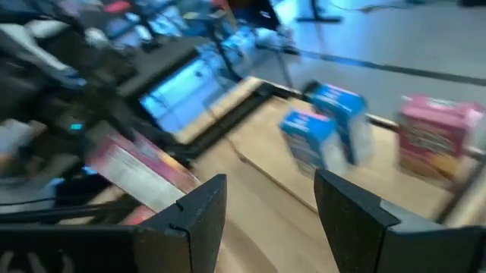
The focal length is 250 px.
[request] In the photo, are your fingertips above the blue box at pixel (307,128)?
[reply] No.
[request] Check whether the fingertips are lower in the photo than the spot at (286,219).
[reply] No.
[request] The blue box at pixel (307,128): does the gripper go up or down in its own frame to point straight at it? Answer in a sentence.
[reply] To aim directly at the blue box at pixel (307,128), the end effector must shift, in its own frame, down.
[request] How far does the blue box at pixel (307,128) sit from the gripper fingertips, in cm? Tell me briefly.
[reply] My estimate: 24.0 centimeters.
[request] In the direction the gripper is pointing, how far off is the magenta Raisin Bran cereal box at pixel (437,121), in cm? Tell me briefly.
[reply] 16.1 centimeters in the pointing direction.
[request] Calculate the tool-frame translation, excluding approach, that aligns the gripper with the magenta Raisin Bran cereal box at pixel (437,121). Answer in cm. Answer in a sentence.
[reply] It's 19.8 centimeters to the right and 2.2 centimeters down.
